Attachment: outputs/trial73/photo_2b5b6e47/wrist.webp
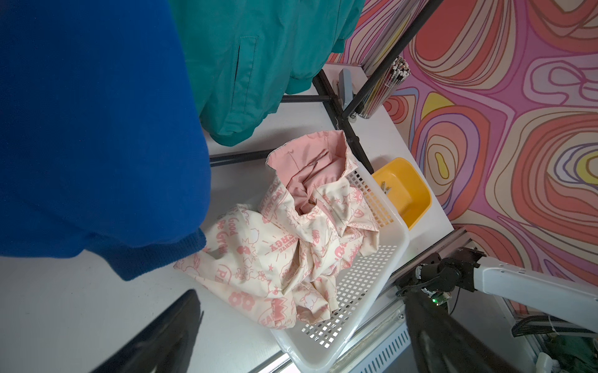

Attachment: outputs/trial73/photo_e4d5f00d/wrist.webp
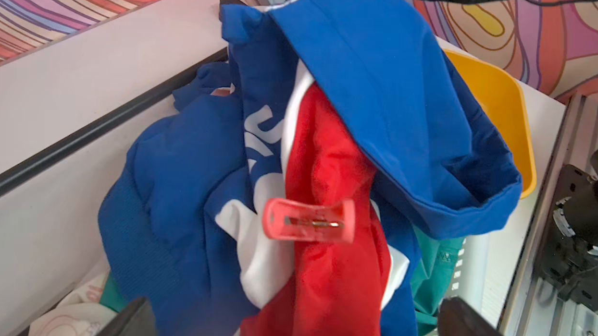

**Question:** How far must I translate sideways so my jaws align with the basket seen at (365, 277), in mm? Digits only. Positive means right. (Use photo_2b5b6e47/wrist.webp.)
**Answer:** 134

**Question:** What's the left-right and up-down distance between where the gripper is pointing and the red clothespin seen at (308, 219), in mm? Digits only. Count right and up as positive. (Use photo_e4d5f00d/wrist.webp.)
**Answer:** [6, 1]

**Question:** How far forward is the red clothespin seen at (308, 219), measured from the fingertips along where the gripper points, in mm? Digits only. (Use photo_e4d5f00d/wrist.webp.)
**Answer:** 38

